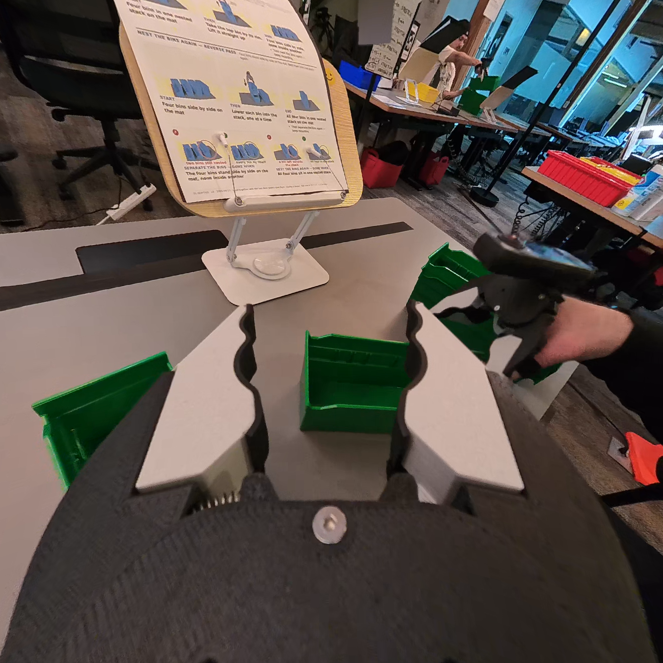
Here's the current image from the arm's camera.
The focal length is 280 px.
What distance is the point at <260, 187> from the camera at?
The z-distance from the camera to the point at <260, 187> is 0.410 meters.
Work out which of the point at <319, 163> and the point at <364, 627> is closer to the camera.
In the comparison between the point at <319, 163> and the point at <364, 627>, the closer to the camera is the point at <364, 627>.
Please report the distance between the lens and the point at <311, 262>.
In camera coordinates, the point at <311, 262> has a depth of 0.629 meters.
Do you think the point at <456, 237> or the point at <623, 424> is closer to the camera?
The nearer to the camera, of the point at <456, 237> and the point at <623, 424>, is the point at <623, 424>.
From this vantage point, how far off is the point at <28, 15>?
The depth of the point at <28, 15> is 1.243 meters.
